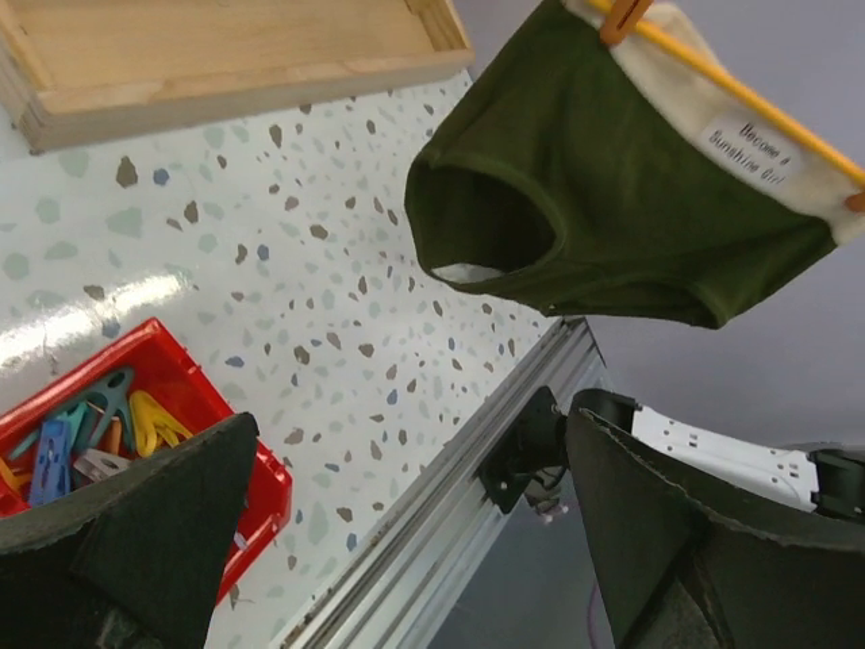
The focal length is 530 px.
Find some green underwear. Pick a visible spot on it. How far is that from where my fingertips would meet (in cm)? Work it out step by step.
Where the fingertips would meet: at (411, 415), depth ≈ 14.8 cm
Green underwear: at (608, 218), depth ≈ 34.1 cm
Forward = object depth - fingertip depth = 34.1 - 14.8 = 19.3 cm
Right of the fingertips ≈ 11.7 cm
Down from the fingertips ≈ -9.6 cm
Straight-line distance = √(forward² + right² + down²) = √(19.3² + 11.7² + (-9.6)²) = 24.5 cm
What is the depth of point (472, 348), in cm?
67.0
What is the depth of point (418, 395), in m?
0.581
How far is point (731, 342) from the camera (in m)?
0.788
